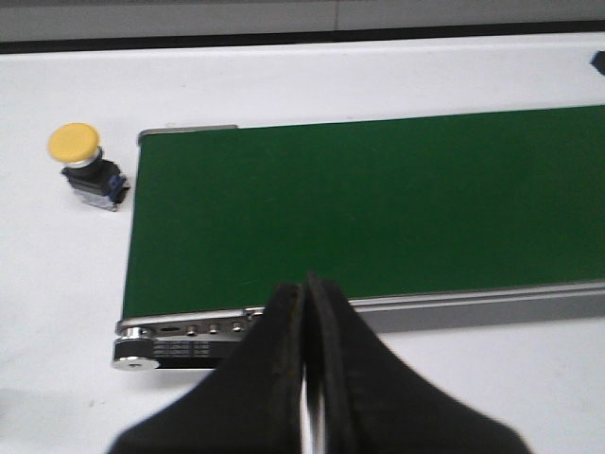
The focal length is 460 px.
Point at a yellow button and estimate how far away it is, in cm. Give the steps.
Pixel: (74, 142)
Endpoints: (48, 142), (98, 142)
Size in the image = 98 - 48 = 50 px
Physical size: about 3.6 cm
Distance = focal length * physical size / size in the image = 460 * 3.6 / 50 = 33.1 cm
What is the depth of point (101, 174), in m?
0.382
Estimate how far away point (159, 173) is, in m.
0.349
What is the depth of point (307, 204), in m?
0.335
